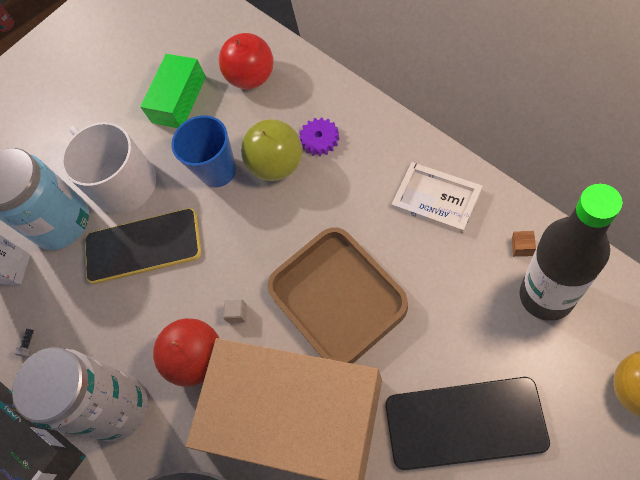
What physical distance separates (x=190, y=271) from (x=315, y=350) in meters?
0.188

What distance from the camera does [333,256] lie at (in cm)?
74.4

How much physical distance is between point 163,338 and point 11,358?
9.03 inches

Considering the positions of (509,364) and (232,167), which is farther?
(232,167)

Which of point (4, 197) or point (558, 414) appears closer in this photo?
point (558, 414)

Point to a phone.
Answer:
(466, 423)

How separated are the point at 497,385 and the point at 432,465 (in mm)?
107

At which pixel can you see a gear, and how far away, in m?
(321, 142), 0.799 m

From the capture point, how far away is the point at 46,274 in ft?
2.618

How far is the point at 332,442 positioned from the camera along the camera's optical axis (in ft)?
1.975

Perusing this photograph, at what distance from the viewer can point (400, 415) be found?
656mm

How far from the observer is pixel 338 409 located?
0.613 m

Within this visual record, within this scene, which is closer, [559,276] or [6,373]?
[559,276]

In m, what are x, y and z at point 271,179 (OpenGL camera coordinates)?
(-0.060, 0.075, -0.770)

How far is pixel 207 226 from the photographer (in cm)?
79.0

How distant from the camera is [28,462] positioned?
64.4 cm

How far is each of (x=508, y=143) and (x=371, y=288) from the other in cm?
61.1

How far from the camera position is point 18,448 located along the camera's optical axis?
652mm

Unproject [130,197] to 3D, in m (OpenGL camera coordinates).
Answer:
(-0.241, 0.054, -0.792)
